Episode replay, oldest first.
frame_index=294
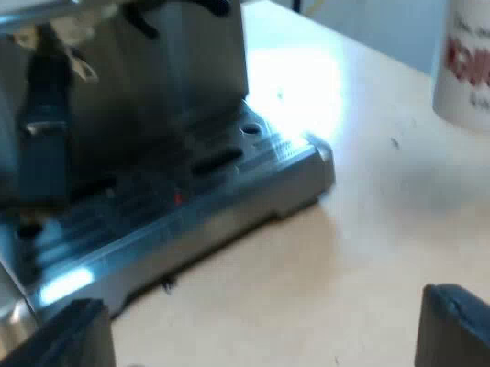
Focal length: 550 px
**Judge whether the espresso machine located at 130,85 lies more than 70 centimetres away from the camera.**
no

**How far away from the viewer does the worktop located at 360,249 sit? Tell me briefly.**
Approximately 49.6 centimetres.

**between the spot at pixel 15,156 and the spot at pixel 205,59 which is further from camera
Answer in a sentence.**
The spot at pixel 205,59 is the more distant one.

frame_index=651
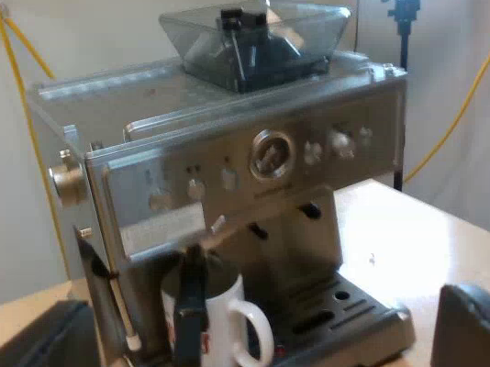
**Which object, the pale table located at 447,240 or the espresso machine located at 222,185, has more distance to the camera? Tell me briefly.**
Farther: the pale table

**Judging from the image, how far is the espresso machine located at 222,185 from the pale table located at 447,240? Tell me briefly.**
About 51.8 centimetres, straight-line.

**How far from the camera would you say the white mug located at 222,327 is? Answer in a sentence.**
Its depth is about 52.2 centimetres.

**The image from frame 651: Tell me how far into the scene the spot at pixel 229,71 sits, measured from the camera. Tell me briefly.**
52.4 centimetres or so.

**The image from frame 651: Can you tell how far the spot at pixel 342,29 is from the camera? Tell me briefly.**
About 55.0 centimetres.

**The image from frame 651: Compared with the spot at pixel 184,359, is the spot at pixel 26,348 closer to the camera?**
yes

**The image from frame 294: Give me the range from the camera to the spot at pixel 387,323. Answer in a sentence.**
It's 43.5 centimetres away.

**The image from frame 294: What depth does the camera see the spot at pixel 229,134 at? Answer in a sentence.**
It's about 52.6 centimetres away.

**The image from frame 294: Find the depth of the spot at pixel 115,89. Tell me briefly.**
Approximately 47.2 centimetres.

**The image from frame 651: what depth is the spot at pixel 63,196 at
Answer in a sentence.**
The spot at pixel 63,196 sits about 46.8 centimetres away.

